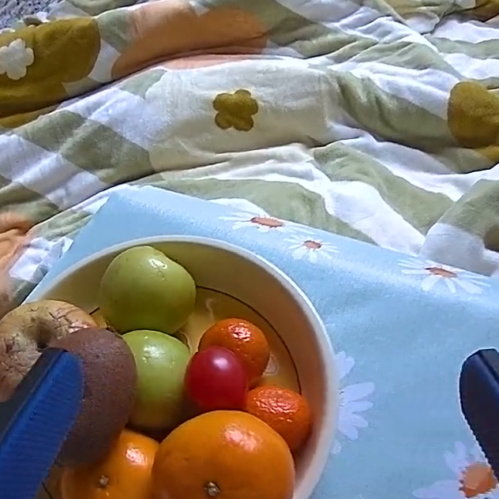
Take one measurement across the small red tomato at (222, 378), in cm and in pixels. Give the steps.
Physical size ≈ 2.9 cm
Opposite edges: (185, 378), (247, 378)
Size in pixels = 247 - 185 = 62 px
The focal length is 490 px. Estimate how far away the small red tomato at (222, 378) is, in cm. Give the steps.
Distance = focal length * physical size / size in pixels = 490 * 2.9 / 62 = 22.9 cm
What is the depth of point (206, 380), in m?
0.210
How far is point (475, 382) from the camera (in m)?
0.101
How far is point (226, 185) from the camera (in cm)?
61.6
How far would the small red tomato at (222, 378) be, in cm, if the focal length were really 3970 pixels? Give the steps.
Distance = focal length * physical size / size in pixels = 3970 * 2.9 / 62 = 185.7 cm
